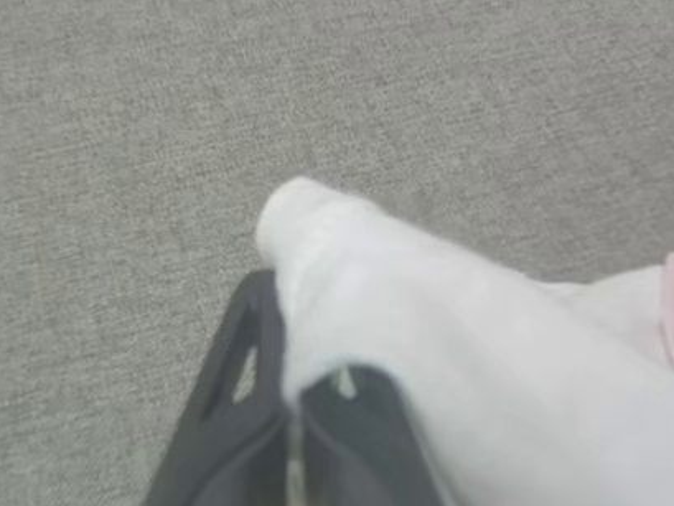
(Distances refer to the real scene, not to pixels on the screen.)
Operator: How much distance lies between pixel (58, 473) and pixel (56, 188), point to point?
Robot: Pixel (58, 473) and pixel (56, 188) are 6.8 centimeters apart.
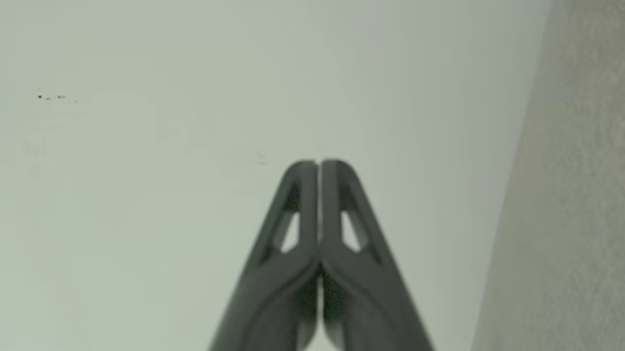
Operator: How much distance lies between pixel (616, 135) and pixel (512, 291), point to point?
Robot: Pixel (616, 135) and pixel (512, 291) are 19.9 centimeters apart.
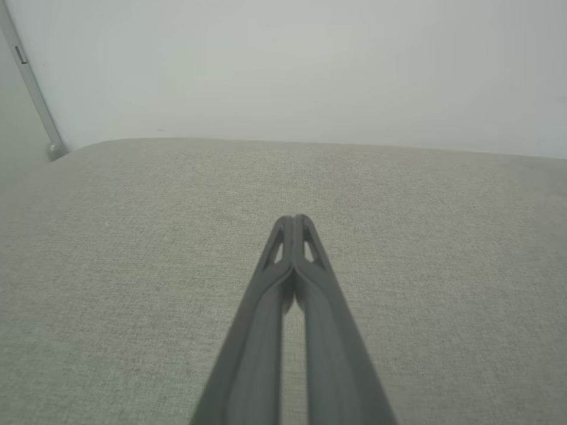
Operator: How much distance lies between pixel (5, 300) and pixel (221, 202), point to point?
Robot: Pixel (5, 300) and pixel (221, 202) are 19.2 centimeters apart.
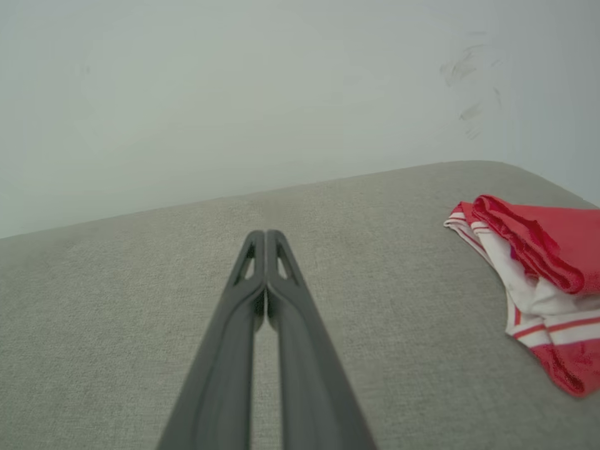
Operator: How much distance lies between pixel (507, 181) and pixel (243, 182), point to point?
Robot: Pixel (507, 181) and pixel (243, 182) are 49.2 centimeters apart.
